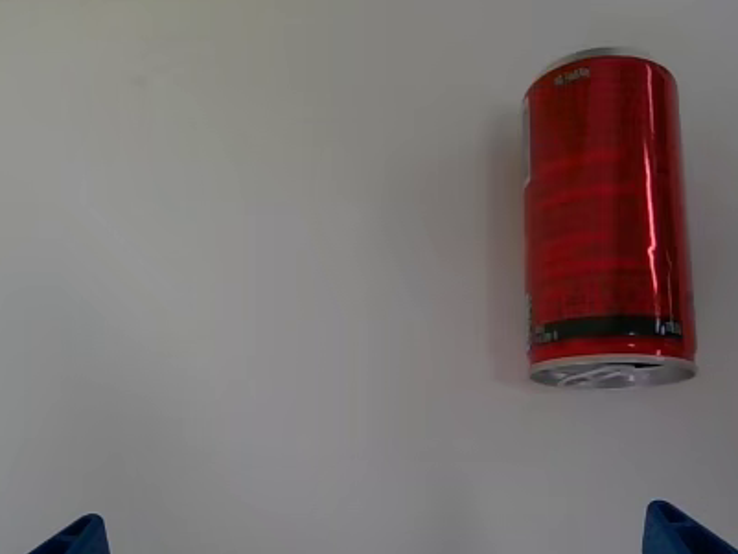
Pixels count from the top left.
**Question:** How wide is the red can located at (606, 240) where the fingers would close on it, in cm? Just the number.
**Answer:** 4.9

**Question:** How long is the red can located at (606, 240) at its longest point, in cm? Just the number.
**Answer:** 10.9

